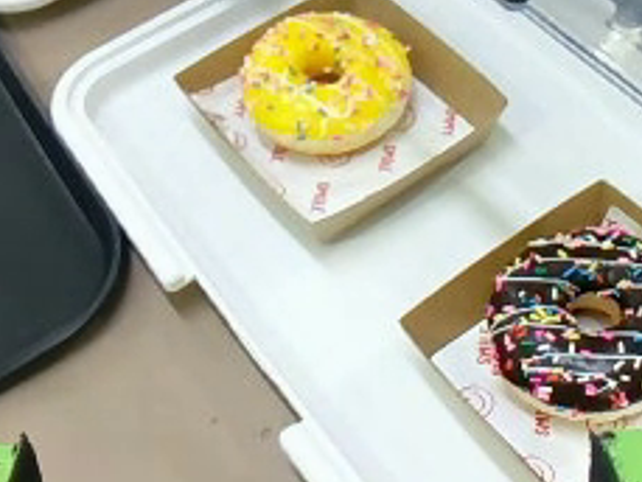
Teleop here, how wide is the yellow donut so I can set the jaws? 94 mm
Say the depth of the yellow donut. 585 mm
